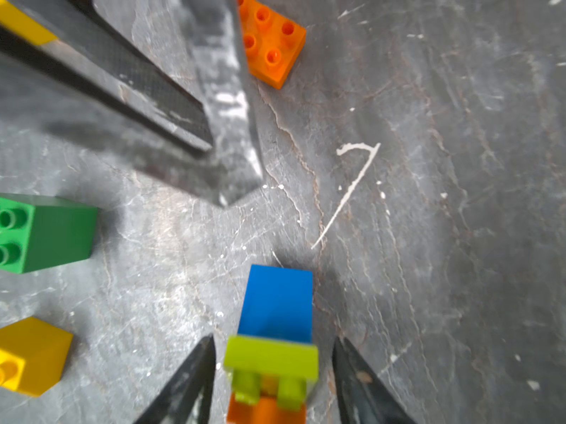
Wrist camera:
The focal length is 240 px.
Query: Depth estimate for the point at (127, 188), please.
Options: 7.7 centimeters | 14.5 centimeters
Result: 14.5 centimeters
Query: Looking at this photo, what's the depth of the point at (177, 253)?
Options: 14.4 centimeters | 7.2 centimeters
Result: 14.4 centimeters
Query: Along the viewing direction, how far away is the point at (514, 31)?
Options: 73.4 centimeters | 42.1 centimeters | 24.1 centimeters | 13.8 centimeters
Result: 13.8 centimeters
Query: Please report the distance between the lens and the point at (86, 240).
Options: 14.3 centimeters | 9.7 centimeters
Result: 14.3 centimeters
